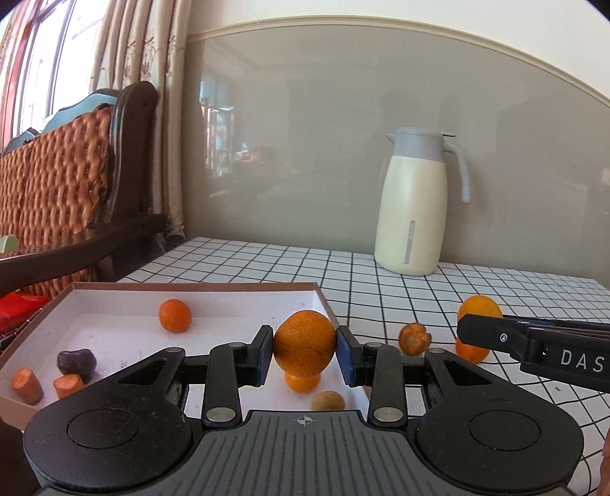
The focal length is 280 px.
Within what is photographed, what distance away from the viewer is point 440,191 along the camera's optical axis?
18.22 inches

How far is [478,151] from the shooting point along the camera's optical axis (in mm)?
522

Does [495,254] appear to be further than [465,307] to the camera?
Yes

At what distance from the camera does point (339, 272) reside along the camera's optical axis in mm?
507

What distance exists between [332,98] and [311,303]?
0.464 m

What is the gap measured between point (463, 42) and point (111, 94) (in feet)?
2.906

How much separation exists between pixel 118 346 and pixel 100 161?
46.3 centimetres

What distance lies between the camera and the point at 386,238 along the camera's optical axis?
511 mm

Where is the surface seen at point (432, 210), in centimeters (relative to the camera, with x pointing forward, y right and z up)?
(46.7, 22.9, 9.5)

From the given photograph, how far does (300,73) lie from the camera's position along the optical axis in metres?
0.542

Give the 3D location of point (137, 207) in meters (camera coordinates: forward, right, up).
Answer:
(0.579, -0.394, 0.132)

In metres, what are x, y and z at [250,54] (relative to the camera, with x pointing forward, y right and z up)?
(0.542, -0.131, 0.502)

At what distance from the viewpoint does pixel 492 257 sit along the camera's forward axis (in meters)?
0.585

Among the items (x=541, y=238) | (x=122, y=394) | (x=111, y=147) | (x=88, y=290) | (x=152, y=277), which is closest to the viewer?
(x=122, y=394)

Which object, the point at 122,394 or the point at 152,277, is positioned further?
the point at 152,277

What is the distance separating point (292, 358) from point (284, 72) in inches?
25.12

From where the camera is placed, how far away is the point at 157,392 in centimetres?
6.4

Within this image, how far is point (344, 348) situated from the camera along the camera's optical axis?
11.6cm

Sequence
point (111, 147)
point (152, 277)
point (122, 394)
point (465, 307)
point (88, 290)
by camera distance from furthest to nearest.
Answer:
point (111, 147) > point (152, 277) > point (88, 290) > point (465, 307) > point (122, 394)

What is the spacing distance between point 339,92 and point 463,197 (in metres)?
0.345

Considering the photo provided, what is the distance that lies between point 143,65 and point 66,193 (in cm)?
38.2

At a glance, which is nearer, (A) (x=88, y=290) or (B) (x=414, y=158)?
(A) (x=88, y=290)

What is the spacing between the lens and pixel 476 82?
0.467 m
